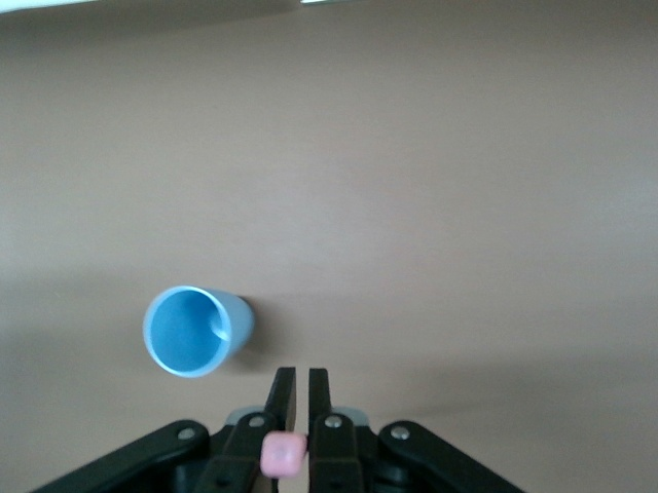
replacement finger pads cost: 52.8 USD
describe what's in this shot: A black two-fingered gripper with a small pink piece by its fingers sits at the bottom edge, near a light blue cup on a plain greyish-beige surface.
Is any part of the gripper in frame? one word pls Yes
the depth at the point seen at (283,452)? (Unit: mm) 99mm
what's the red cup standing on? The cup is light blue, not red, and it's on a plain greyish-beige surface.
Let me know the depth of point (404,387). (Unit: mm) 427mm
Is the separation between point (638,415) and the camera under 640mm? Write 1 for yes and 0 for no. 1
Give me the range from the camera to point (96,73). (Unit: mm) 504mm
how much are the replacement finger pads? 52.8 USD
